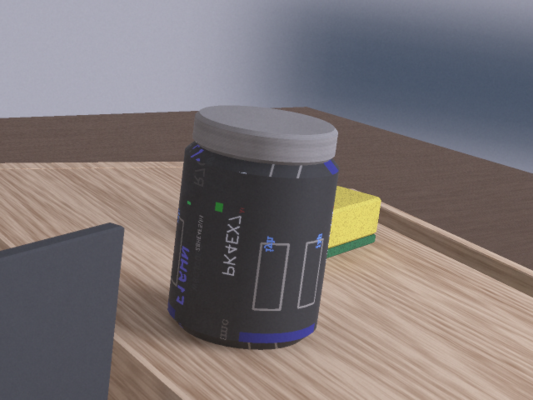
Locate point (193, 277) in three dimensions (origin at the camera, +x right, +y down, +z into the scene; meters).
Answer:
(-0.036, 0.038, 0.583)

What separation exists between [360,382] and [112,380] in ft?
0.40

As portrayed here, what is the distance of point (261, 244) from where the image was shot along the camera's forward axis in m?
0.57

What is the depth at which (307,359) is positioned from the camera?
585mm

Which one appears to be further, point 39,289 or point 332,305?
point 332,305

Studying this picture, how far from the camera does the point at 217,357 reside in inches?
22.53

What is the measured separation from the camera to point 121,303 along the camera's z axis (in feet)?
2.06

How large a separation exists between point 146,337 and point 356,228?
231 mm

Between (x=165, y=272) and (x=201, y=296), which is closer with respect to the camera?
(x=201, y=296)

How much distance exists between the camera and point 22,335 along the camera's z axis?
0.45 m

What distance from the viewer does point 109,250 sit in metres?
0.49

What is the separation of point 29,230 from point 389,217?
1.141ft

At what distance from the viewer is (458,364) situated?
0.60m

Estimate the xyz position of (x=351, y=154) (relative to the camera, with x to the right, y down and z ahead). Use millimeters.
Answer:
(424, -226, 5915)

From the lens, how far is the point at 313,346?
1.980 feet

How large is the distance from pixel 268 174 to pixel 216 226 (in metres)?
0.04

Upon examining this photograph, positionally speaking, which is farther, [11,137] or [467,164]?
[467,164]
